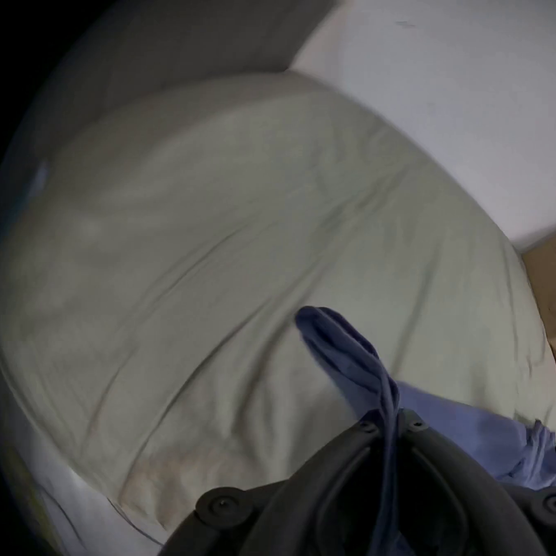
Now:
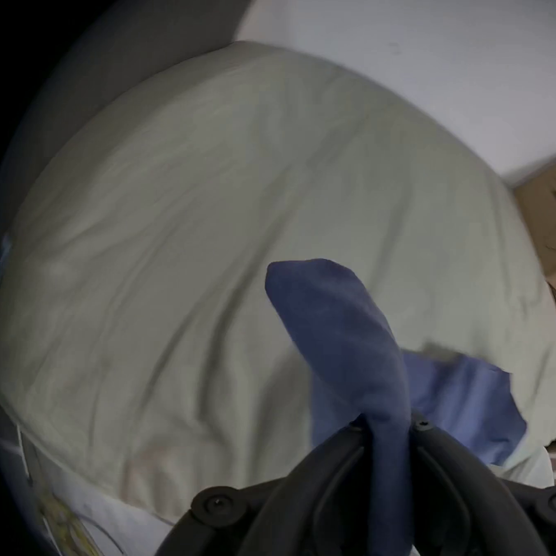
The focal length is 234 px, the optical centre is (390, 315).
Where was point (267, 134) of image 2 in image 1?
[322, 174]
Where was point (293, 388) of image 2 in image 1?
[333, 416]
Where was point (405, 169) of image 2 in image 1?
[435, 229]
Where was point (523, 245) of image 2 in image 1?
[529, 308]
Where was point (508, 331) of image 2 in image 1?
[515, 386]
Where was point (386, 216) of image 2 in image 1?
[420, 270]
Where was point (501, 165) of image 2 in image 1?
[513, 231]
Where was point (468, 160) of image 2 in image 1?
[484, 225]
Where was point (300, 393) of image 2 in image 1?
[339, 422]
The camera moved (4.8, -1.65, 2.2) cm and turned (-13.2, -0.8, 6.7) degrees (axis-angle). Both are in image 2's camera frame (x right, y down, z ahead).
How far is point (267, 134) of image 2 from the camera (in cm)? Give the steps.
Same point in image 1: (322, 174)
Lens distortion: too large to triangulate
Estimated depth ≈ 26.1 cm
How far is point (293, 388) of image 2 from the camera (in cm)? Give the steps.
Same point in image 1: (333, 416)
Lens distortion: too large to triangulate
Estimated depth ≈ 20.1 cm
